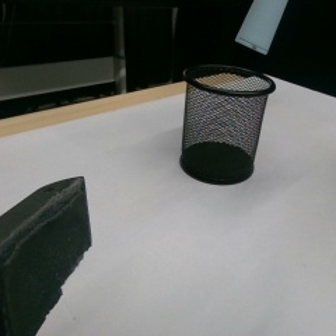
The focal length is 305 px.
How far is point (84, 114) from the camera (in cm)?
46.8
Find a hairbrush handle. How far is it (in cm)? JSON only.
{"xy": [262, 23], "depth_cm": 24.8}
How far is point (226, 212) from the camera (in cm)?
27.9
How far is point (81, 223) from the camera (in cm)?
7.8
